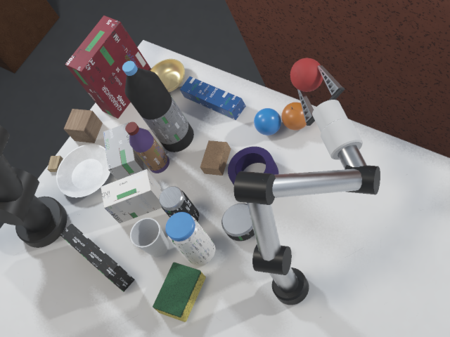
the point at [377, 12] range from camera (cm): 209
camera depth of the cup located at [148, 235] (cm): 191
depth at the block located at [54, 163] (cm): 213
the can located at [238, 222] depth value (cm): 184
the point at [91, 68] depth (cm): 200
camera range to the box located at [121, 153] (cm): 201
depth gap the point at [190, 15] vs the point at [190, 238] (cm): 150
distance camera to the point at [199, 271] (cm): 181
